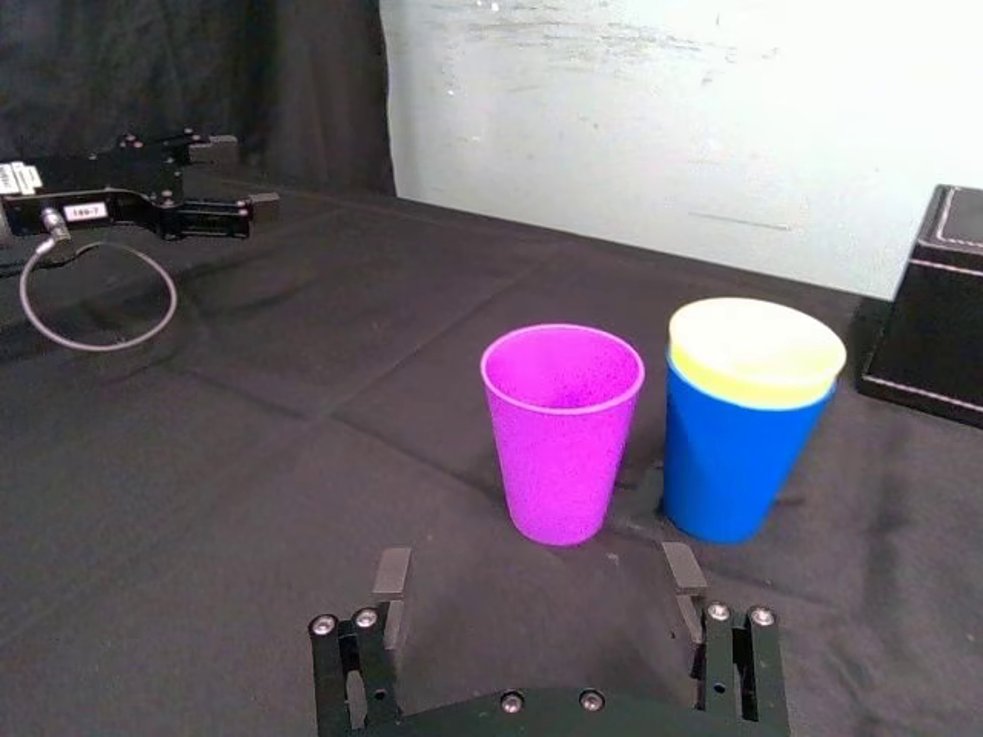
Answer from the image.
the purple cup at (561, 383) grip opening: 5 centimeters
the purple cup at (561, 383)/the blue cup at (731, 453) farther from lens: The purple cup
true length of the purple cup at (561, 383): 9 centimeters
